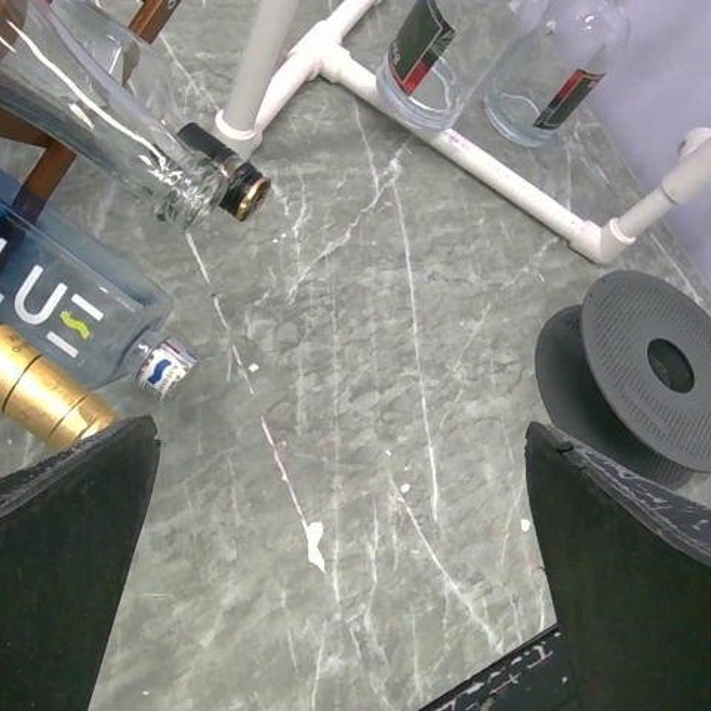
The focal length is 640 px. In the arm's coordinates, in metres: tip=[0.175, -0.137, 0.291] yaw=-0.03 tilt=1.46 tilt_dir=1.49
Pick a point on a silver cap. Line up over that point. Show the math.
Silver cap: pixel (169, 363)
Going straight down, the gripper lands at: (150, 624)
Gap right in the image ≈ -0.025 m (as if seen from straight overhead; perspective puts the point's pixel right of the landing spot)
Gap up in the image ≈ 0.119 m
Image right, in the arm's axes = (cos(yaw), sin(yaw)) = (cos(-0.03), sin(-0.03)) = (1.000, -0.030)
Image up, in the arm's axes = (-sin(yaw), cos(yaw)) = (0.030, 1.000)
Move = gap right × image right + gap up × image up = -0.025 × (1.000, -0.030) + 0.119 × (0.030, 1.000) = (-0.021, 0.120) m
Target = tip + move = (0.175, -0.137) + (-0.021, 0.120) = (0.154, -0.017) m
Length of the move = √((-0.021)² + 0.120²) = 0.122 m
Lined up already (within 0.02 m)? 0.122 ≥ 0.02, so no
